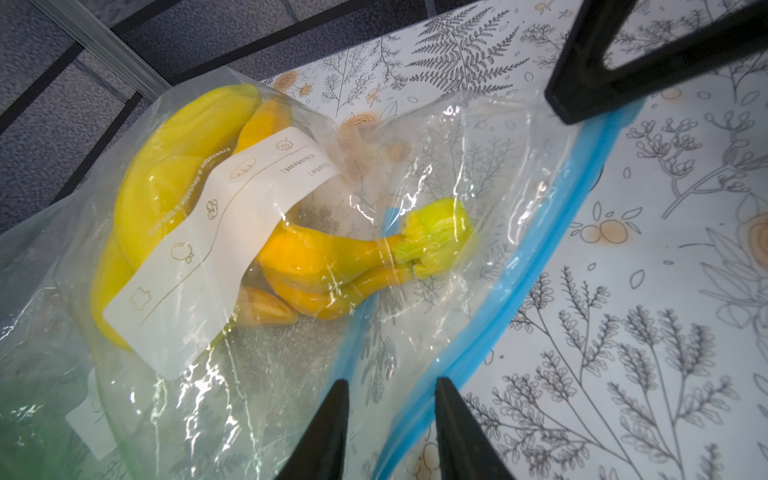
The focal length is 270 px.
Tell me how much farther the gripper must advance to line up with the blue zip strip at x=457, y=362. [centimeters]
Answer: 3.4
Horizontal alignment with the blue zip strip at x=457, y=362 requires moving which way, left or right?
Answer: right
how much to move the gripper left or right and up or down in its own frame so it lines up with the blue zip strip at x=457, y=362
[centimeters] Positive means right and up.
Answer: 3.5, -2.8
